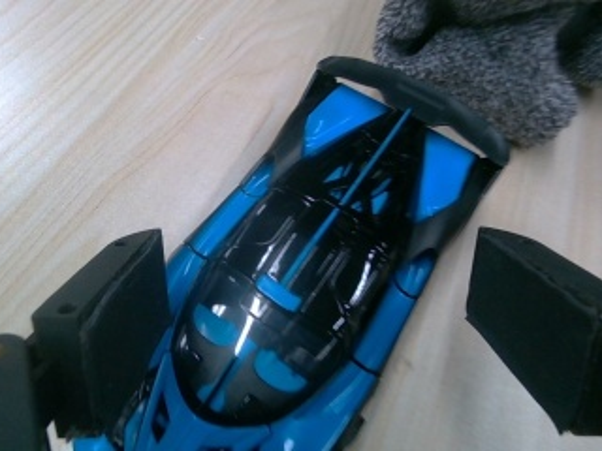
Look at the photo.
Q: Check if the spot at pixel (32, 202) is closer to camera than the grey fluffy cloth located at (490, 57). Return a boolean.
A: True
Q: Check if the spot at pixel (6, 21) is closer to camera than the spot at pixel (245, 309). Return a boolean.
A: False
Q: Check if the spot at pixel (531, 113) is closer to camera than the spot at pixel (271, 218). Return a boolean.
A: False
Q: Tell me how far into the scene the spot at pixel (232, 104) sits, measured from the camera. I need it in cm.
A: 16.8 centimeters.
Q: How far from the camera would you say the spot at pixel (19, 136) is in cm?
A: It's roughly 14.9 centimeters from the lens.
